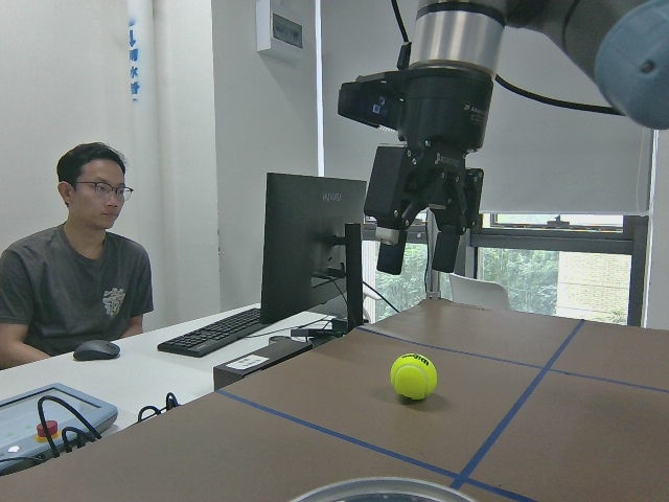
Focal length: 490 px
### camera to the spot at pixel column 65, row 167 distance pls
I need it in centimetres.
141.8 centimetres

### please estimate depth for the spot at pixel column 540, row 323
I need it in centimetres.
111.7 centimetres

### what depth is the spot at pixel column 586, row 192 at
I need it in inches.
87.4 inches

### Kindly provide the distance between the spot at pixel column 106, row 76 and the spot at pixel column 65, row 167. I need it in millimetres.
1020 millimetres

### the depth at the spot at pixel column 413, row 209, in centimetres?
42.4 centimetres

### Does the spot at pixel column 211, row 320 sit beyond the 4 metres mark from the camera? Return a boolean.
False

